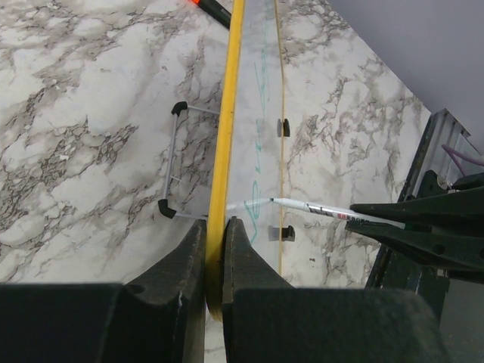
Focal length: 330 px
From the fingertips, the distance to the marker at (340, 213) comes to 18.5 cm.
